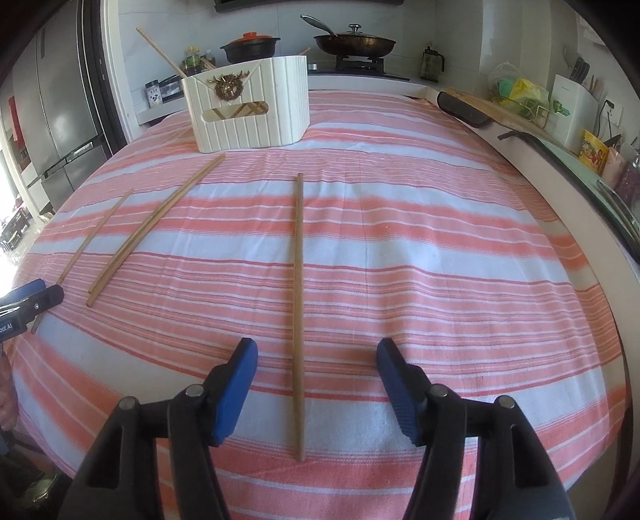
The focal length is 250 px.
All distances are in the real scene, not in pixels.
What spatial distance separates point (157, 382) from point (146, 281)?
0.083 metres

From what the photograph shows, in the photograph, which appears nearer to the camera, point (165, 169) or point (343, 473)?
point (343, 473)

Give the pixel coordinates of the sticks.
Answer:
(158,50)

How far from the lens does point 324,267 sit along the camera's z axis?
0.159 m

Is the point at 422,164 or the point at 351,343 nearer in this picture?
the point at 351,343

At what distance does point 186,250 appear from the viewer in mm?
173

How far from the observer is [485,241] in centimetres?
17.0

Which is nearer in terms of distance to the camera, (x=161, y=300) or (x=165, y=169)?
(x=161, y=300)

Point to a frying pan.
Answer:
[354,43]

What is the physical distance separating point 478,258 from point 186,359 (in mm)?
210

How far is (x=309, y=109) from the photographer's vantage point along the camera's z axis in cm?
41.6

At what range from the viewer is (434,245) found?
0.168 metres

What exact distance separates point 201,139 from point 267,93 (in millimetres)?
121

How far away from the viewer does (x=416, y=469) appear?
0.079 metres

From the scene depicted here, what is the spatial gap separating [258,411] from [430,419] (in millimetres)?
77

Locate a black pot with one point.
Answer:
[250,47]

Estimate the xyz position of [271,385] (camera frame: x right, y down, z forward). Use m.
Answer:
(-0.022, 0.053, 0.111)

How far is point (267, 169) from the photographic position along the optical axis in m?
0.247

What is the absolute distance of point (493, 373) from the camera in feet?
0.343

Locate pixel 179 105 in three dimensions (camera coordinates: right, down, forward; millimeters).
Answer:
(-470, -591, 597)
